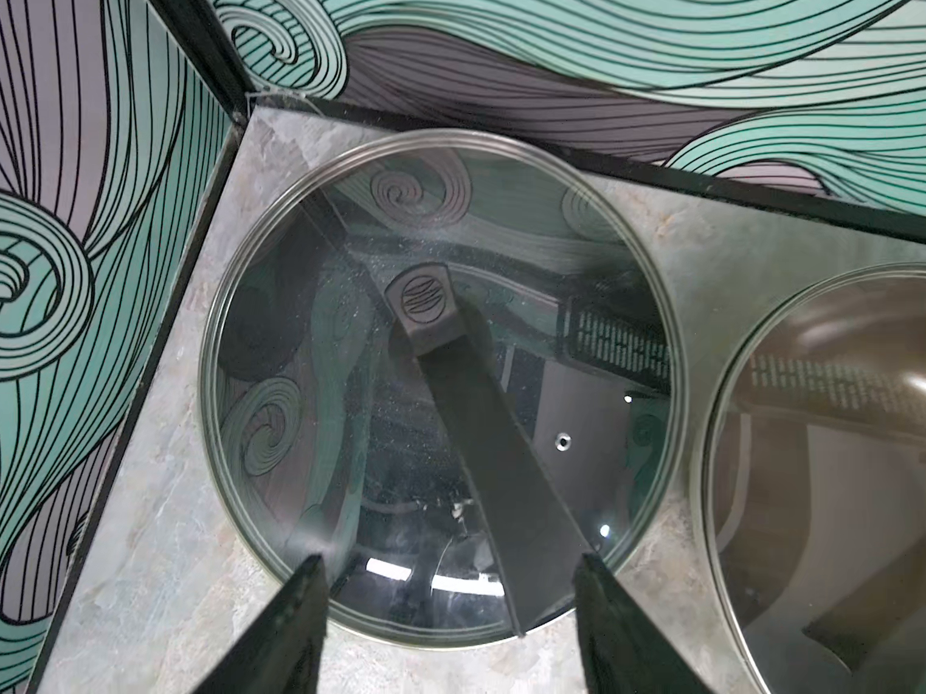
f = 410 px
| fingers to the pot lid at <873, 502> forward along the approach axis | 16.0 cm. |
| left/right shift for the pot lid at <873, 502> | Right: 32.2 cm. |
